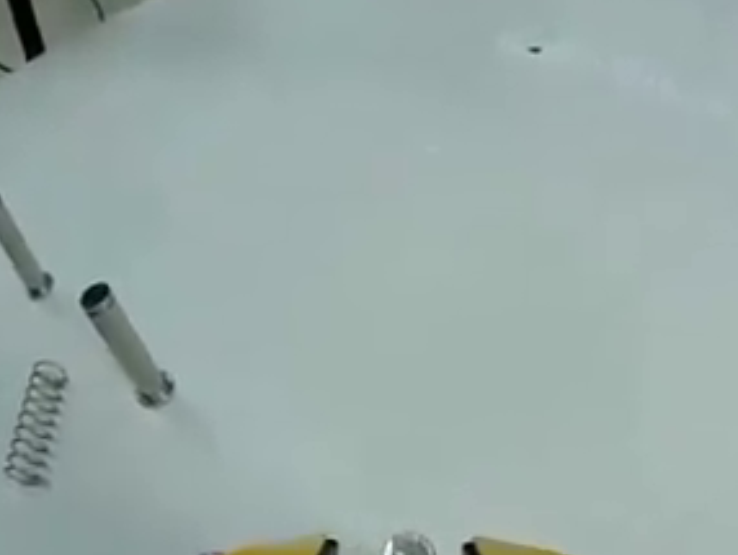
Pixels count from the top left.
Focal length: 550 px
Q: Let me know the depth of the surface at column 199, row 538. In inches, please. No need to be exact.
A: 6 inches.
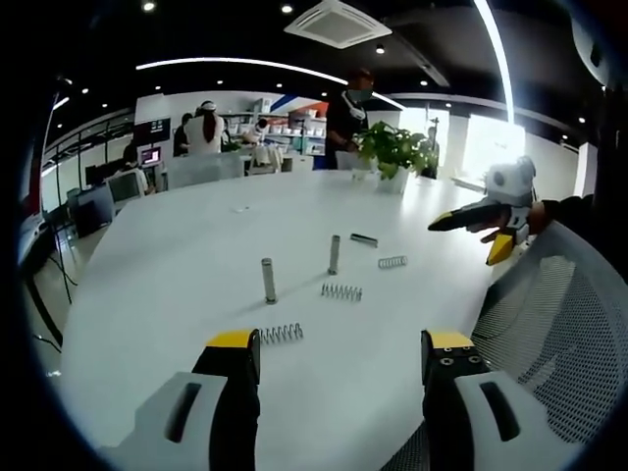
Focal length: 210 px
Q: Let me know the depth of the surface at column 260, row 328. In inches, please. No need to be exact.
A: 8 inches.
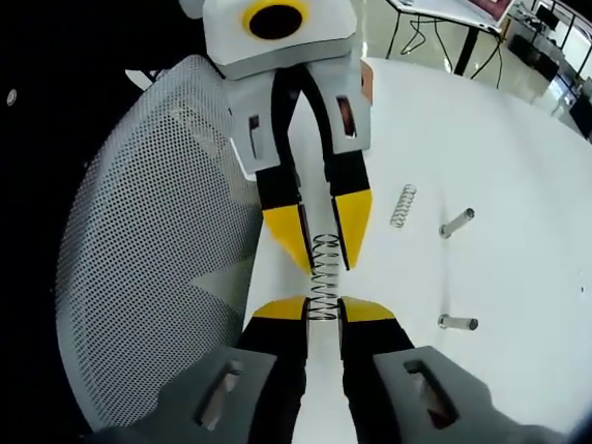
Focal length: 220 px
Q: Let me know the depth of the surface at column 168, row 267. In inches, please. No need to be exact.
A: 7 inches.
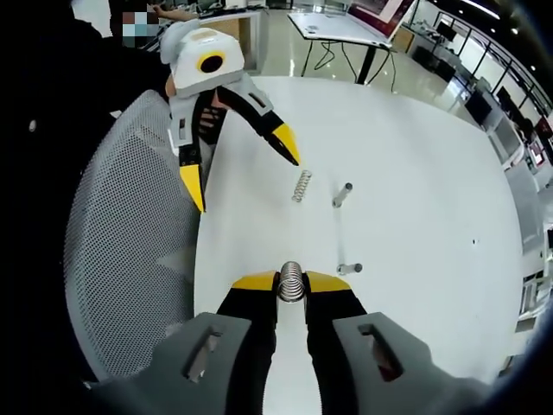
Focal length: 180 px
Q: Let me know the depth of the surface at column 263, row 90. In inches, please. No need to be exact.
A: 17 inches.
